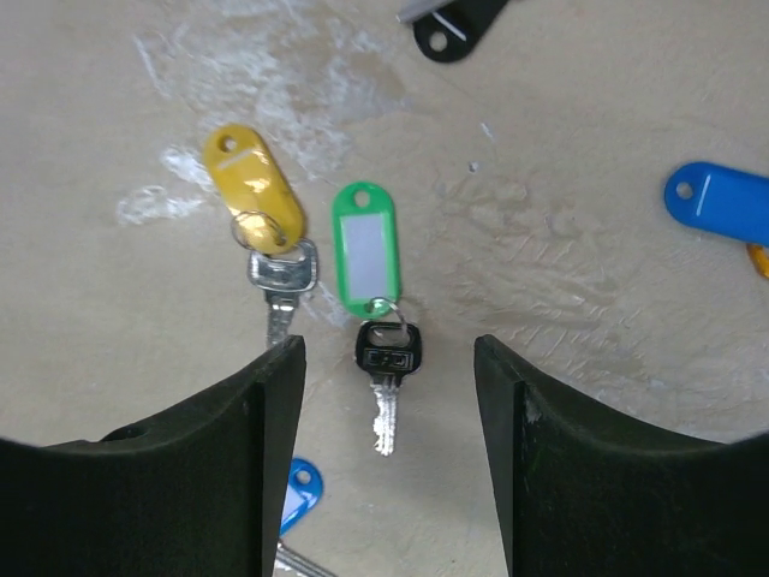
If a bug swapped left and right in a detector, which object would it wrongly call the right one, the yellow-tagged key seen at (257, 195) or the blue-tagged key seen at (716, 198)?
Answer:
the yellow-tagged key
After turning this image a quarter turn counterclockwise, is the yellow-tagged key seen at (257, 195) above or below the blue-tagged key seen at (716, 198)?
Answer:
below
